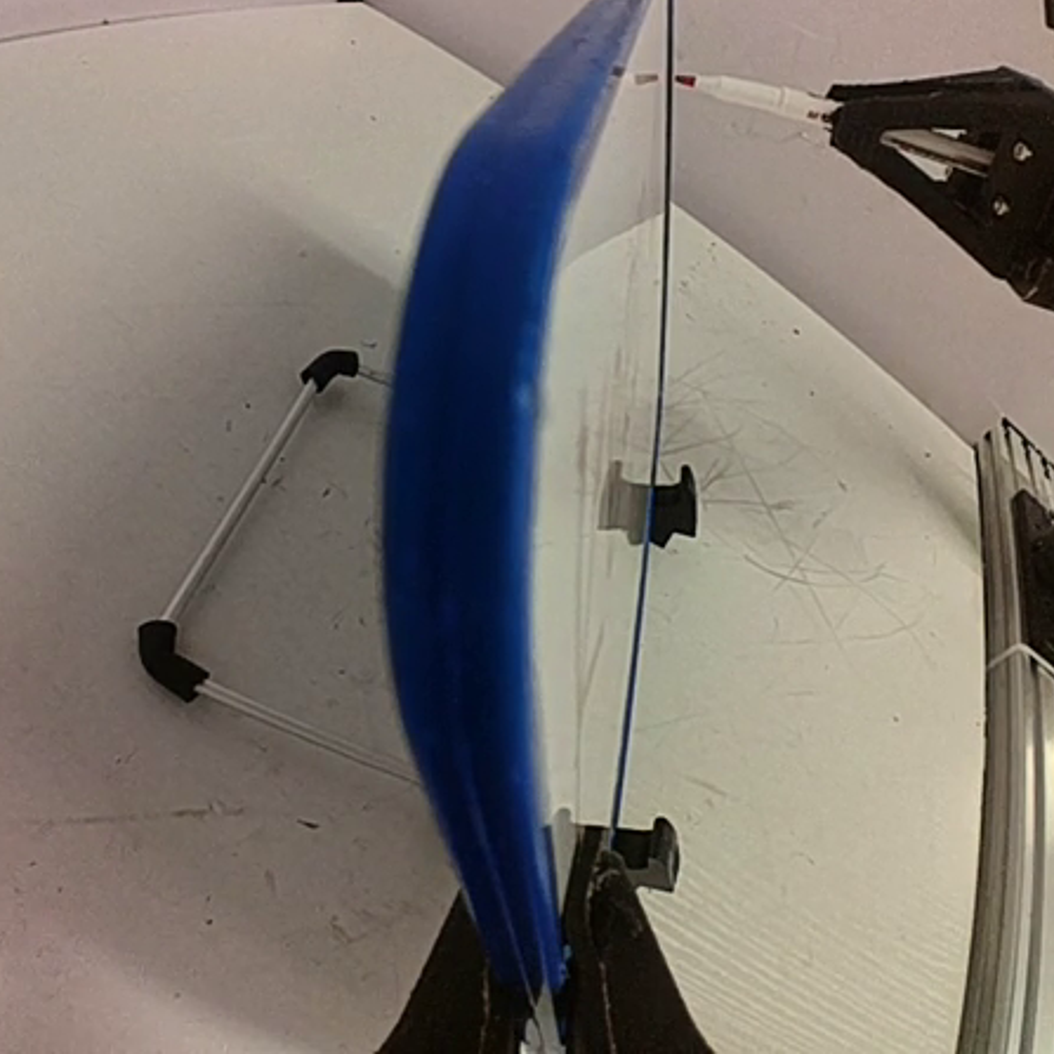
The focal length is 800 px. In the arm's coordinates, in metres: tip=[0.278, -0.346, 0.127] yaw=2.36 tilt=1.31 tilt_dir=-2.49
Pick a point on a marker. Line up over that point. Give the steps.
Marker: at (793, 104)
Going straight down, the gripper lands at: (330, 1002)
Gap right in the picture ≈ 0.057 m
Gap up in the picture ≈ 0.223 m
Picture right, in the arm's axes = (cos(yaw), sin(yaw)) = (cos(2.36), sin(2.36)) = (-0.710, 0.704)
Picture up, in the arm's axes = (-sin(yaw), cos(yaw)) = (-0.704, -0.710)
Move = gap right * picture right + gap up * picture up = 0.057 * (-0.710, 0.704) + 0.223 * (-0.704, -0.710) = (-0.197, -0.118) m
Goal = tip + move = (0.278, -0.346) + (-0.197, -0.118) = (0.081, -0.464) m
Distance to move = sqrt((-0.197)^2 + (-0.118)^2) = 0.230 m
Lined up already (within 0.02 m)? 0.230 >= 0.02, so no
